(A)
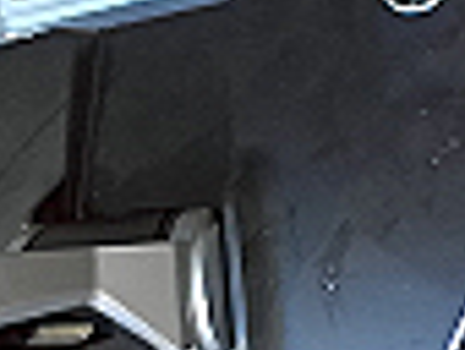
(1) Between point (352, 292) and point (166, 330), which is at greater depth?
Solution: point (352, 292)
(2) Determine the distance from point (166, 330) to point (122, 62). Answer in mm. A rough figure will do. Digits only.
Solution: 356
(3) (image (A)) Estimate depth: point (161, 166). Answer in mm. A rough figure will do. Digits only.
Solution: 501
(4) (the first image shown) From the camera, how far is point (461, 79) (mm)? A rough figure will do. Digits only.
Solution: 401
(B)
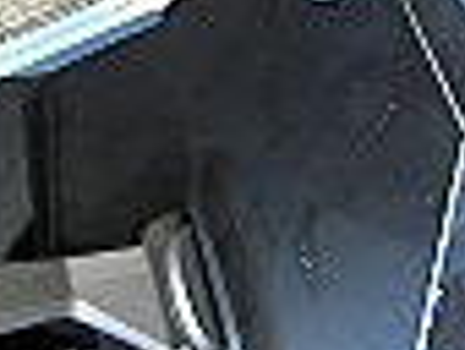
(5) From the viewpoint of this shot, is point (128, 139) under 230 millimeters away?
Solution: No
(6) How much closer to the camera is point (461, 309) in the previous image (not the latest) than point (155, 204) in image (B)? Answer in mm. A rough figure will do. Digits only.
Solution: 125
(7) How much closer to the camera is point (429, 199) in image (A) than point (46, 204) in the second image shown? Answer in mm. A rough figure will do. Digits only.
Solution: 135
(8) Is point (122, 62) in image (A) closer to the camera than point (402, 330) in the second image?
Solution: No
